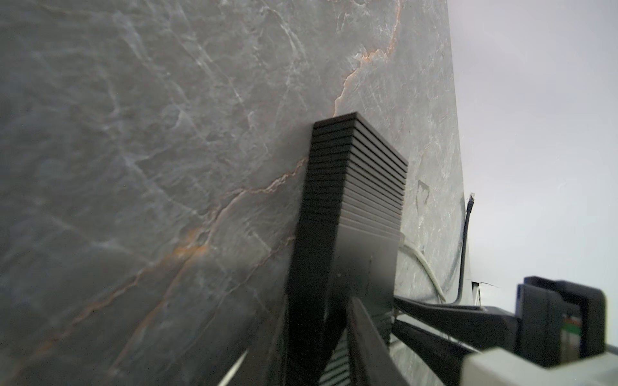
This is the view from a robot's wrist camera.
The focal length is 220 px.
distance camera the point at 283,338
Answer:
around 82 millimeters
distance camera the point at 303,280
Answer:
around 96 millimeters
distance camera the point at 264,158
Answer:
around 98 millimeters
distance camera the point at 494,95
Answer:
around 395 millimeters
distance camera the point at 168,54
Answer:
around 71 millimeters
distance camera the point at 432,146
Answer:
around 279 millimeters
